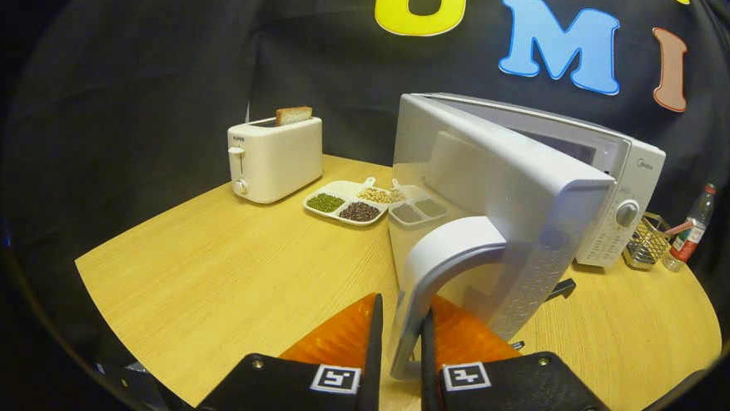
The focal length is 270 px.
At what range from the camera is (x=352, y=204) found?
0.530m

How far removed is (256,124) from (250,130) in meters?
0.064

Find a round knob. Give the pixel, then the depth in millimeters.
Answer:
(626, 213), 254 millimeters

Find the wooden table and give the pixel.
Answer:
(234, 277)

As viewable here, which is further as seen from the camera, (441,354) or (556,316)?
(556,316)

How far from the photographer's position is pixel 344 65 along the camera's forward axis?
29.05 inches

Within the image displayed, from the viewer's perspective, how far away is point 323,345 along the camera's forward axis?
9.4 cm

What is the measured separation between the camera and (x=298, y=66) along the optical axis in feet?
2.574

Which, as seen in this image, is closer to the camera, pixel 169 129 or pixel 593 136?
pixel 593 136

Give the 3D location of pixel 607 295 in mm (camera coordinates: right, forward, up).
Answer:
(348, 261, -165)

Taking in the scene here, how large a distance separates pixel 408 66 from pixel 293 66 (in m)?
0.396

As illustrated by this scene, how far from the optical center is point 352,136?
83.1 cm

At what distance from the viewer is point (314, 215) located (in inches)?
19.63

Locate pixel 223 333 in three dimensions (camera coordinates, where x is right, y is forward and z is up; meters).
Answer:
(-0.156, 0.233, -0.157)

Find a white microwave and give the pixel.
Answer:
(608,169)

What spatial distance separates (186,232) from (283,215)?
7.43 inches

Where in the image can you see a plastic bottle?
(691, 223)

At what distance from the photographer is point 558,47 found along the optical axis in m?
0.460

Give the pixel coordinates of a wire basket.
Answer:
(646,243)

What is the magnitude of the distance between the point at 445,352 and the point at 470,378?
0.082 feet

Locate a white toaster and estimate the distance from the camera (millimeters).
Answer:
(274,160), 493 millimeters

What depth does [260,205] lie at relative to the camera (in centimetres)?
51.8
